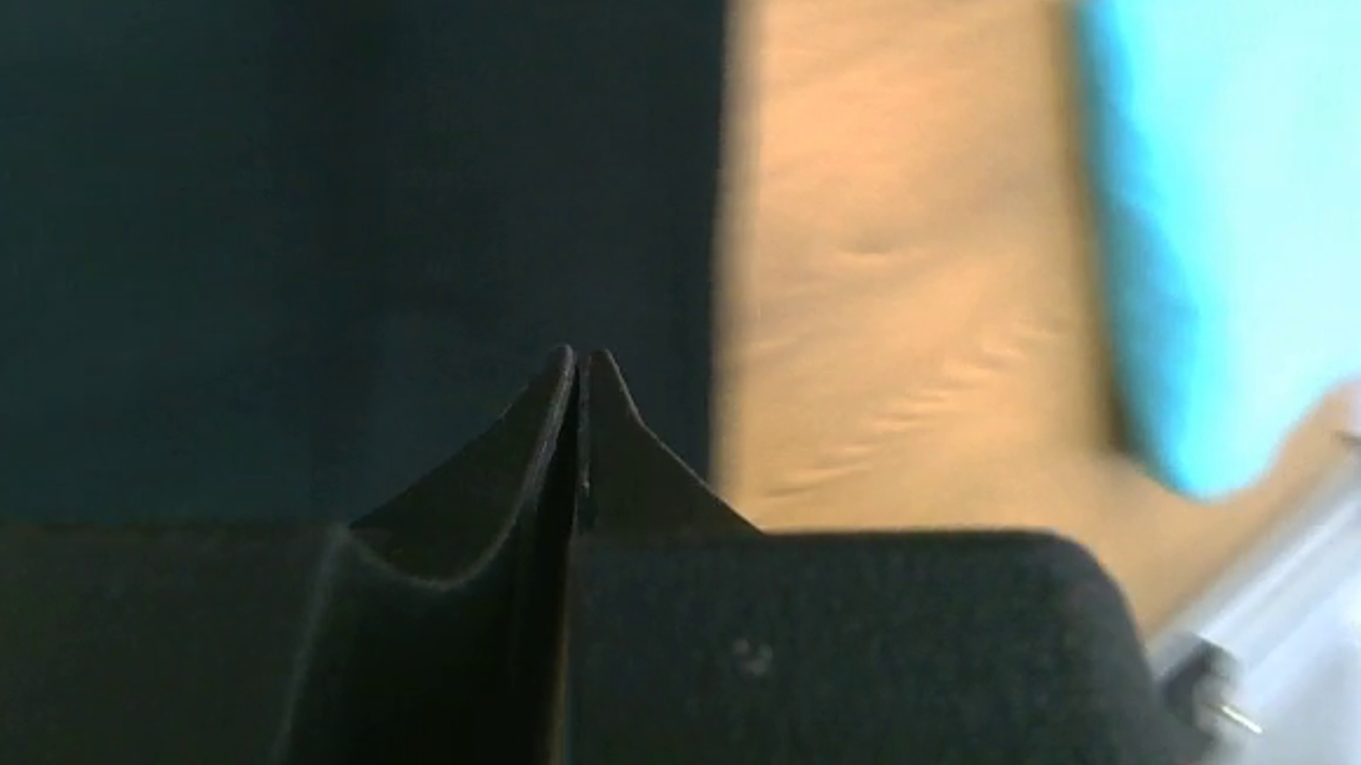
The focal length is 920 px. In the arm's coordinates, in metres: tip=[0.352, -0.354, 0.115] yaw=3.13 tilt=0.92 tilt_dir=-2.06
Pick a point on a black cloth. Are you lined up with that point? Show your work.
Black cloth: at (294, 3)
Where the gripper would land if lowered vertically: (399, 301)
Gap right in the picture: about -0.023 m
Gap up in the picture: about 0.070 m
Picture right, in the arm's axes = (cos(yaw), sin(yaw)) = (cos(3.13), sin(3.13)) = (-1.000, 0.012)
Picture up, in the arm's axes = (-sin(yaw), cos(yaw)) = (-0.012, -1.000)
Move = gap right * picture right + gap up * picture up = -0.023 * (-1.000, 0.012) + 0.070 * (-0.012, -1.000) = (0.022, -0.070) m
New position = tip + move = (0.352, -0.354) + (0.022, -0.070) = (0.374, -0.424) m
Distance to move = sqrt(0.022^2 + (-0.070)^2) = 0.073 m
Lined up (within 0.02 m)? 0.073 >= 0.02, so no
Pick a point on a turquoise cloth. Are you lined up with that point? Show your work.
Turquoise cloth: at (1216, 45)
Where the gripper would land if lowered vertically: (399, 301)
Gap right in the picture: about 0.335 m
Gap up in the picture: about 0.082 m
Picture right, in the arm's axes = (cos(yaw), sin(yaw)) = (cos(3.13), sin(3.13)) = (-1.000, 0.012)
Picture up, in the arm's axes = (-sin(yaw), cos(yaw)) = (-0.012, -1.000)
Move = gap right * picture right + gap up * picture up = 0.335 * (-1.000, 0.012) + 0.082 * (-0.012, -1.000) = (-0.336, -0.078) m
New position = tip + move = (0.352, -0.354) + (-0.336, -0.078) = (0.016, -0.432) m
Distance to move = sqrt((-0.336)^2 + (-0.078)^2) = 0.345 m
Lined up (within 0.02 m)? 0.345 >= 0.02, so no
